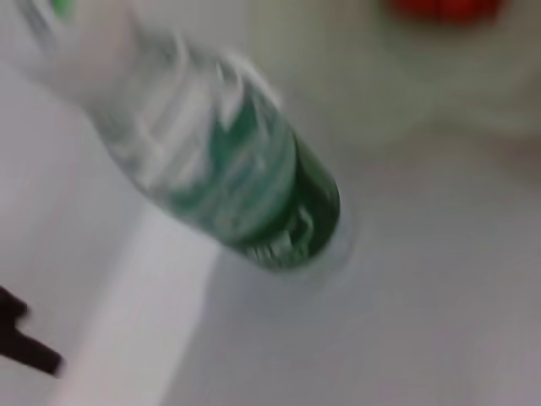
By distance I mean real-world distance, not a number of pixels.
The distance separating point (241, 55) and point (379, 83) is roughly 10.5 centimeters.
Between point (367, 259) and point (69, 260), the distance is 21.5 centimeters.
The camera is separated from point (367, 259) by 26.7 centimeters.
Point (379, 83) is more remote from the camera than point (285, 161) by 9.0 centimeters.
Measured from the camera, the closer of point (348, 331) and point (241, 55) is point (348, 331).
